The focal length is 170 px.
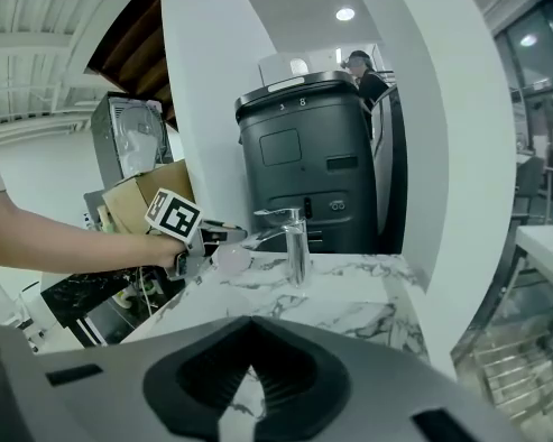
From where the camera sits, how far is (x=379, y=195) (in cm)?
88.9

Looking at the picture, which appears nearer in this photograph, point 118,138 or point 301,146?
point 301,146

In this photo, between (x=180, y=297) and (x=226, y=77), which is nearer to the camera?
(x=180, y=297)

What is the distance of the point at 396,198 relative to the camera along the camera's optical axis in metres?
0.734

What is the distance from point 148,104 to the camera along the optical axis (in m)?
1.112

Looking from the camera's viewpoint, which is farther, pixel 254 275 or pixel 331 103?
pixel 331 103

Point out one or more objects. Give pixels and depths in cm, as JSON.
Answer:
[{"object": "bottle", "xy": [228, 256], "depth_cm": 36.3}]

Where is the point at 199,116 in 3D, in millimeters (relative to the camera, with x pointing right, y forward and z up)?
(-332, 649, 478)

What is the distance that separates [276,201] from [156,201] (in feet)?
1.648

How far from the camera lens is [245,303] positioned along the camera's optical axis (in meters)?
0.374

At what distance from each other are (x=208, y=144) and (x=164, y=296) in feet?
3.483

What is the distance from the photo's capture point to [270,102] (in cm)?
57.2

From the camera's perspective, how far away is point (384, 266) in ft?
1.081

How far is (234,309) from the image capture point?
1.279ft

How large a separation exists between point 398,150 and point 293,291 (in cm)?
77.4

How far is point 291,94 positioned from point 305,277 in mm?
601

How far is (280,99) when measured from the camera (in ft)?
1.826

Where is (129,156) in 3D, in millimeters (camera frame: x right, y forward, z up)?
(-1114, 989, 528)
